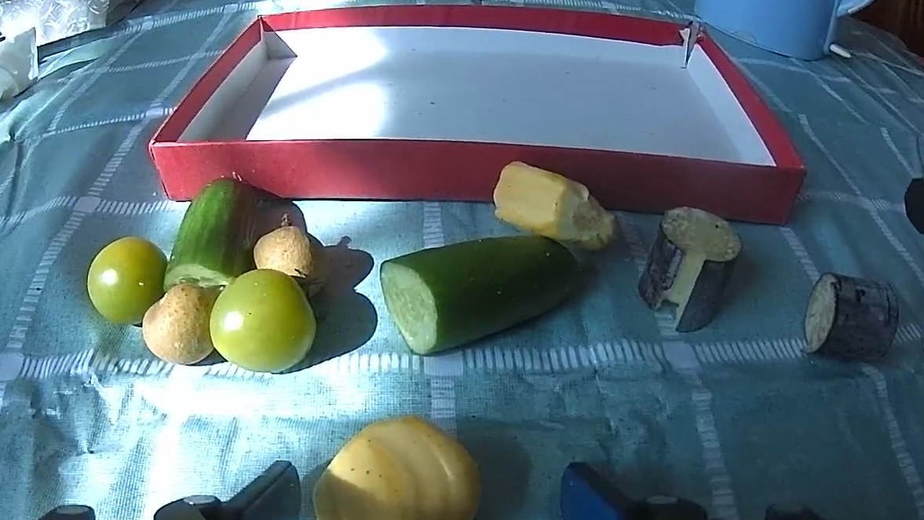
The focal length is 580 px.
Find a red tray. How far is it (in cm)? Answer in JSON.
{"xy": [371, 102], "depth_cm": 32.1}
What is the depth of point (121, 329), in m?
0.21
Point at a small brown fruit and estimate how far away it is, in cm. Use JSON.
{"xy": [175, 325], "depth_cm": 18.3}
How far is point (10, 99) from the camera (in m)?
0.39
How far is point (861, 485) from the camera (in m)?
0.16
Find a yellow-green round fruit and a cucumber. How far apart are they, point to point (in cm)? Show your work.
Yellow-green round fruit: at (262, 325), depth ≈ 17.9 cm
Cucumber: at (458, 294), depth ≈ 18.7 cm
Offset in the image plane ≈ 6.3 cm
Depth offset = 18.7 − 17.9 = 0.8 cm
Total distance = √(offset in the image plane² + depth offset²) = √(6.3² + 0.8²) = 6.4 cm
